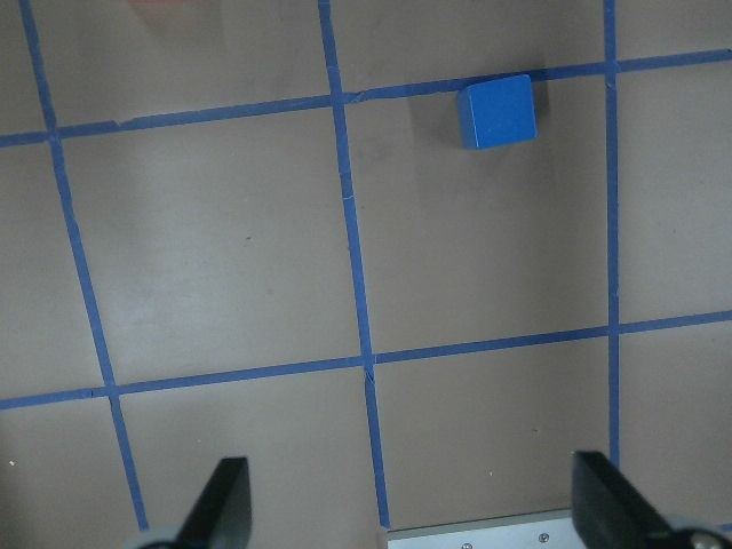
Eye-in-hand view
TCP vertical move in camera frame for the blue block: Up
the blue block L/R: Right
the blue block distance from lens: 16.3 inches
